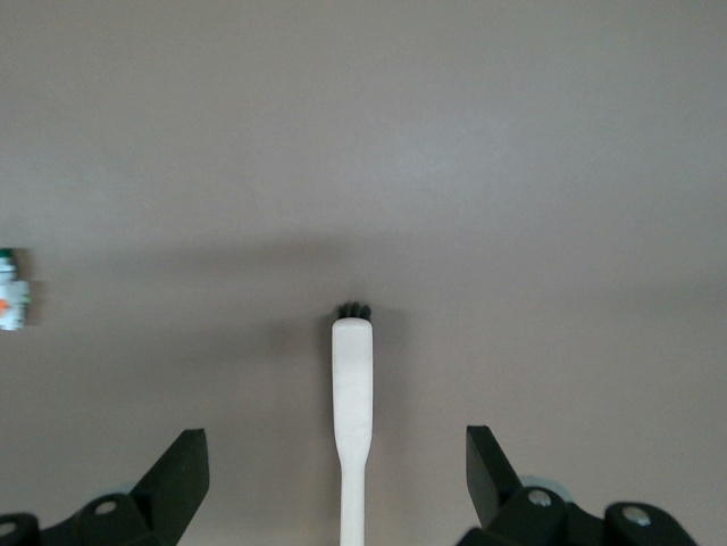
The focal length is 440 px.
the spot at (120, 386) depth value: 47 cm.
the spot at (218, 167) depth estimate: 44 cm.
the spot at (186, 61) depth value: 42 cm.
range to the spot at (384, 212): 44 cm.
